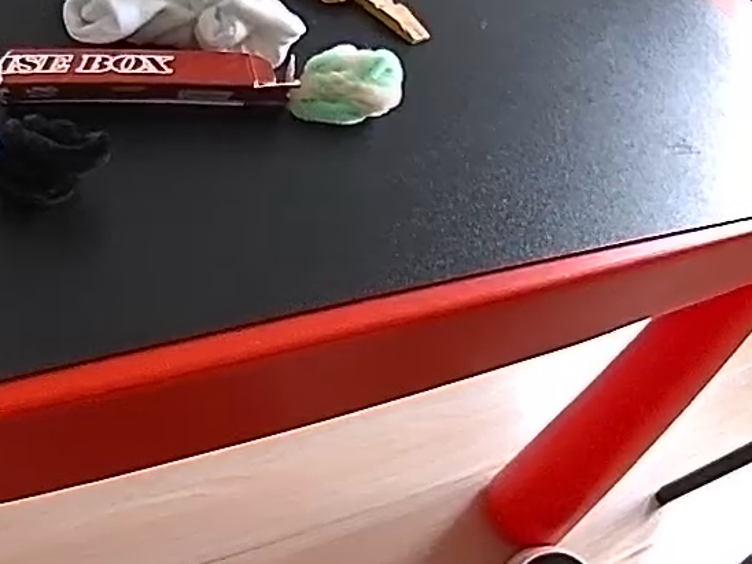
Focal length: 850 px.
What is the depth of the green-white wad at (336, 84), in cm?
27.3
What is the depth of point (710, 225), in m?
0.28
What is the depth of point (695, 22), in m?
0.39
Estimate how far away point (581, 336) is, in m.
0.28
